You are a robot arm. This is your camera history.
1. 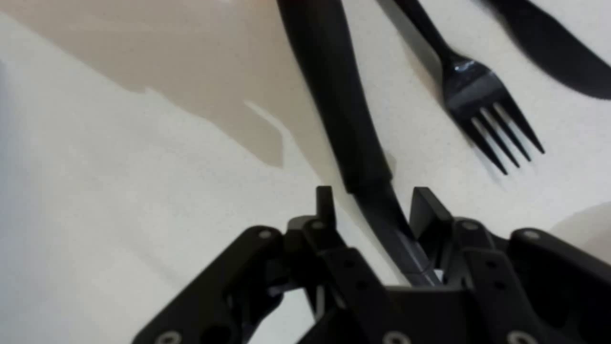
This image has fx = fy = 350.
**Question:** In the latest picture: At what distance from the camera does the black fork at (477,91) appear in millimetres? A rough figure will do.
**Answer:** Around 150 mm.

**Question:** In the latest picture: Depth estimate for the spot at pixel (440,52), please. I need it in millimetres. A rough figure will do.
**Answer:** Around 144 mm.

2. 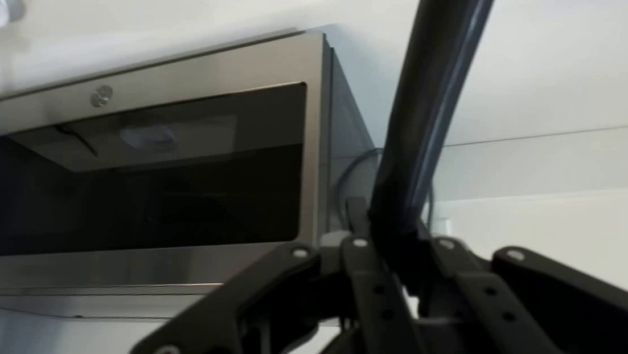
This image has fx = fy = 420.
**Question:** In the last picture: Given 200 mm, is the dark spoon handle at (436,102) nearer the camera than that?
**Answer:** Yes.

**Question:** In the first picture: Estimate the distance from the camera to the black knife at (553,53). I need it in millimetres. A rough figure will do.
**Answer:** Around 142 mm.

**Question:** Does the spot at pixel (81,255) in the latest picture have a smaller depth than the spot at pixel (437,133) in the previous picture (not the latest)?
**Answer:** No.

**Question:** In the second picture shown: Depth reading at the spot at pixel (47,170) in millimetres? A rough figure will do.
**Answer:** Around 520 mm.

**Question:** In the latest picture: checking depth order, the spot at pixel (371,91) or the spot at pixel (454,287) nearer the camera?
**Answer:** The spot at pixel (454,287).

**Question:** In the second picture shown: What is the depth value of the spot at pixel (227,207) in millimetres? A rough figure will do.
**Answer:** Around 403 mm.

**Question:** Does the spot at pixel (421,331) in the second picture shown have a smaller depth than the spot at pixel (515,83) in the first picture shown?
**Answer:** Yes.

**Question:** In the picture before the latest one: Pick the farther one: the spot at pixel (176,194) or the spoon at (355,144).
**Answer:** The spot at pixel (176,194).

